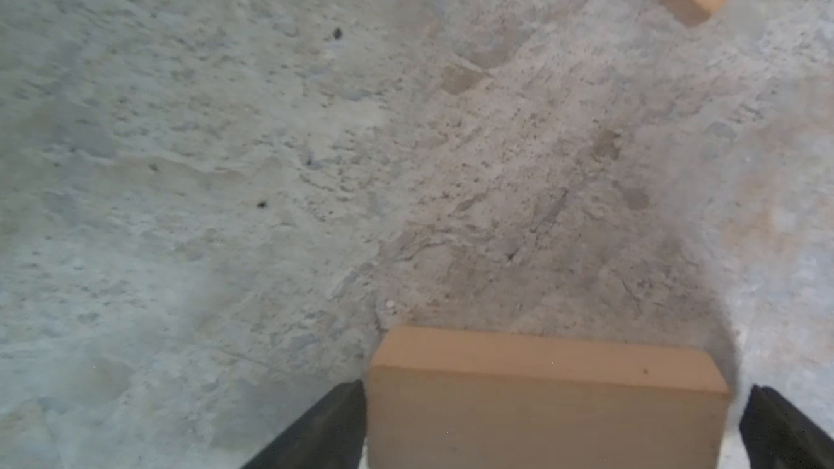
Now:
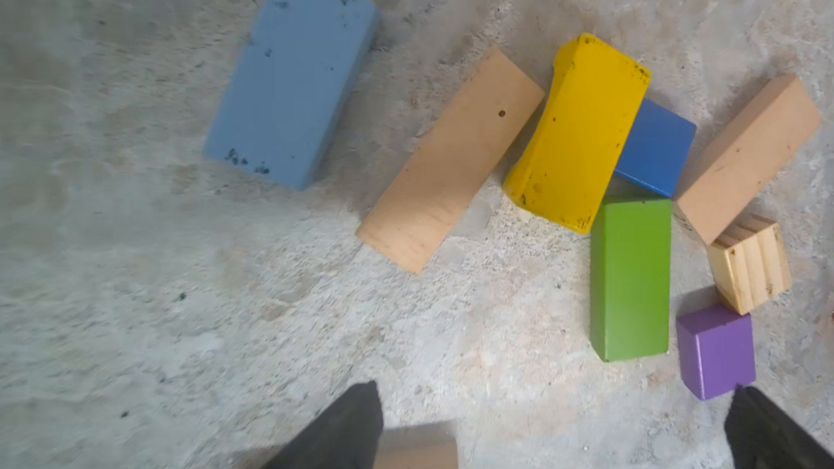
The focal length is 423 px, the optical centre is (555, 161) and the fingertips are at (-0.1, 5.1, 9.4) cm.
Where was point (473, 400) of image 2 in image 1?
[747, 287]
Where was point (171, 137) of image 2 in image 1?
out of view
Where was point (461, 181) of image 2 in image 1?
out of view
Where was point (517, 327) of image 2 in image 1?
out of view
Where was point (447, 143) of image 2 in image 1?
out of view
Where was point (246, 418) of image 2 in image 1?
[413, 244]
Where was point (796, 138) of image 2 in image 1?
out of view
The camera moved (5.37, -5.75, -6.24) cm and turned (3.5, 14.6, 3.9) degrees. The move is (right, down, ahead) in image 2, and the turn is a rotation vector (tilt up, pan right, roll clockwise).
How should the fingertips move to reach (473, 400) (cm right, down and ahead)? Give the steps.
Same point in image 1: (747, 287)
Lens distortion: small
Corrected for the turn = (747, 287) rotated by (-3.5, -14.6, -3.9) degrees = (639, 295)
Shift in x = 639 - 473 = 166 px
Pixels from centre = 639 - 555 = 84 px
Depth = (focal length · move right - pixels from centre · move ahead) / shift = (423 · 5.37 - 84 · (-6.24)) / 166 = (2271.51 - (-524.16)) / 166 = 2795.67 / 166 = 16.8 cm
Right of the camera ≈ -3.2 cm
Down from the camera ≈ 8.8 cm
From the fingertips = (right, down, depth) - fingertips = (-3.2, 8.8, 16.8) - (-0.1, 5.1, 9.4) = (-3.1, 3.7, 7.4) cm
Is that point where the fingertips would close? no
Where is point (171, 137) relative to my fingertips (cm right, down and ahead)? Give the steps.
Same point in image 1: out of view, so can't triangulate
Estimated depth ≈ 13.4 cm
Right of the camera = (x - centre x) · depth / focal length = (171 - 555) · 13.4 / 423 = -12.2 cm
Down from the camera = (y - centre y) · depth / focal length = (137 - 161) · 13.4 / 423 = -0.8 cm
From the fingertips = (right, down, depth) - fingertips = (-12.2, -0.8, 13.4) - (-0.1, 5.1, 9.4) = (-12.1, -5.9, 4.0) cm
Is that point where the fingertips would close? no
